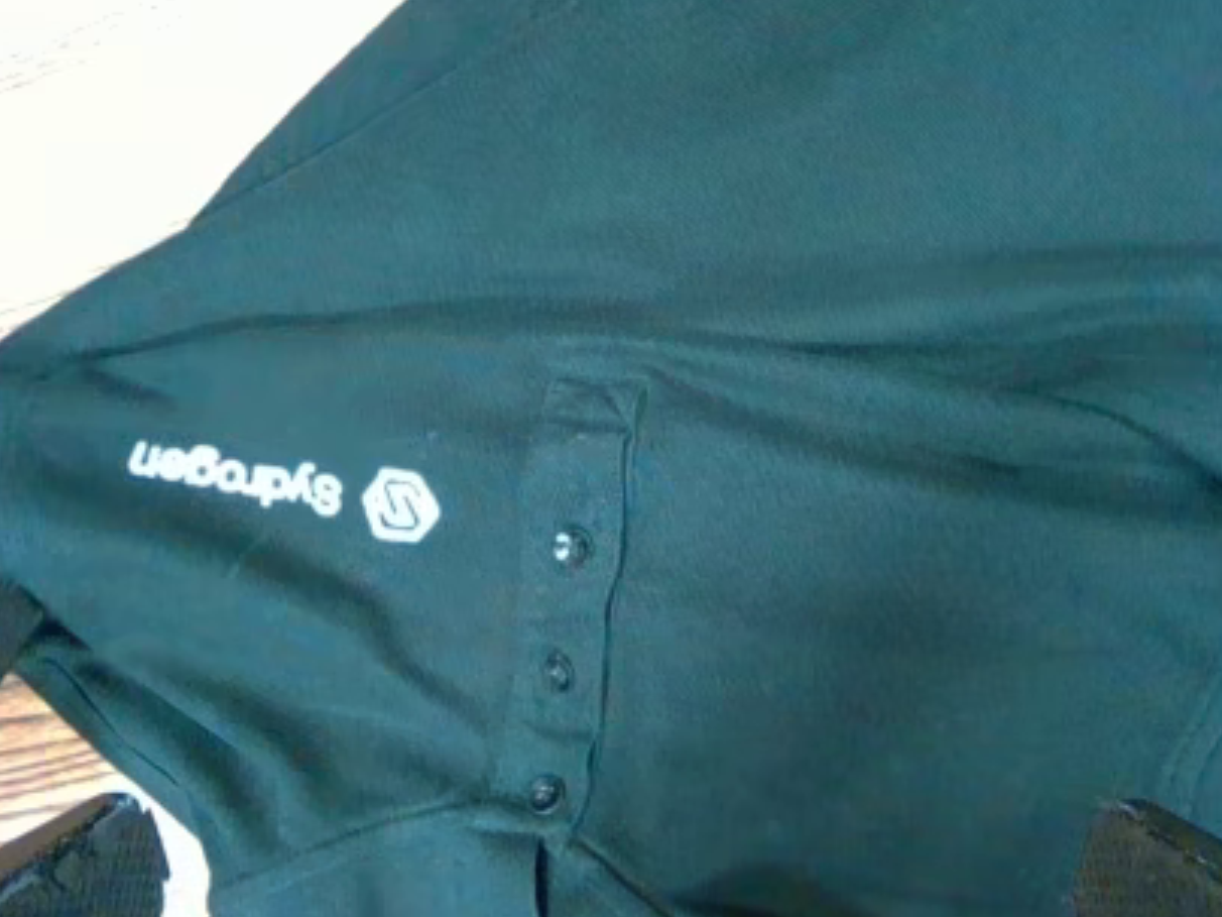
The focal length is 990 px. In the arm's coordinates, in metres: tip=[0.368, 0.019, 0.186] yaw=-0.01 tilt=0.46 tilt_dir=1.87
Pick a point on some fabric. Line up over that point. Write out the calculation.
Fabric: pixel (757, 464)
Going straight down, the gripper lands at: (719, 616)
Gap right in the picture ≈ 0.011 m
Gap up in the picture ≈ 0.043 m
Picture right, in the arm's axes = (cos(yaw), sin(yaw)) = (cos(-0.01), sin(-0.01)) = (1.000, -0.010)
Picture up, in the arm's axes = (-sin(yaw), cos(yaw)) = (0.010, 1.000)
Move = gap right × picture right + gap up × picture up = 0.011 × (1.000, -0.010) + 0.043 × (0.010, 1.000) = (0.011, 0.043) m
New position = tip + move = (0.368, 0.019) + (0.011, 0.043) = (0.379, 0.062) m
Distance to move = √(0.011² + 0.043²) = 0.044 m
Already lined up (within 0.02 m)? 0.044 ≥ 0.02, so no
